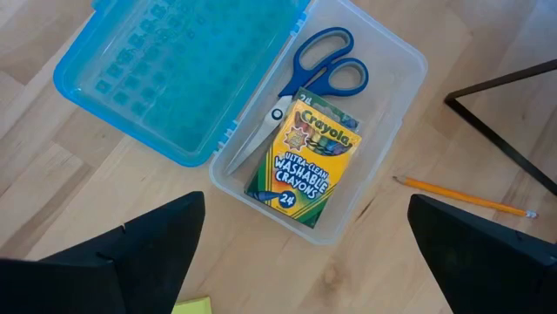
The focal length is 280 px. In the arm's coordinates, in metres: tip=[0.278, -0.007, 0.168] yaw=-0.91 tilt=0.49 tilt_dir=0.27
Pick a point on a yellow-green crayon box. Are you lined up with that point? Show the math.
Yellow-green crayon box: at (304, 161)
Where the gripper would land: (260, 199)
Gap right in the image: about 0.039 m
Gap up in the image: about 0.033 m
Image right, in the arm's axes = (cos(yaw), sin(yaw)) = (cos(-0.91), sin(-0.91)) = (0.614, -0.790)
Image up, in the arm's axes = (-sin(yaw), cos(yaw)) = (0.790, 0.614)
Move = gap right * image right + gap up * image up = 0.039 * (0.614, -0.790) + 0.033 * (0.790, 0.614) = (0.050, -0.011) m
New position = tip + move = (0.278, -0.007) + (0.050, -0.011) = (0.328, -0.018) m
Distance to move = sqrt(0.050^2 + (-0.011)^2) = 0.051 m
Lined up (within 0.02 m)? 0.051 >= 0.02, so no
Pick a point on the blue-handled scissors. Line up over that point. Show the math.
Blue-handled scissors: at (318, 71)
Where the gripper would land: (260, 199)
Gap right in the image: about 0.061 m
Gap up in the image: about 0.130 m
Image right, in the arm's axes = (cos(yaw), sin(yaw)) = (cos(-0.91), sin(-0.91)) = (0.614, -0.790)
Image up, in the arm's axes = (-sin(yaw), cos(yaw)) = (0.790, 0.614)
Move = gap right * image right + gap up * image up = 0.061 * (0.614, -0.790) + 0.130 * (0.790, 0.614) = (0.140, 0.032) m
New position = tip + move = (0.278, -0.007) + (0.140, 0.032) = (0.418, 0.025) m
Distance to move = sqrt(0.140^2 + 0.032^2) = 0.144 m
Already lined up (within 0.02 m)? 0.144 >= 0.02, so no
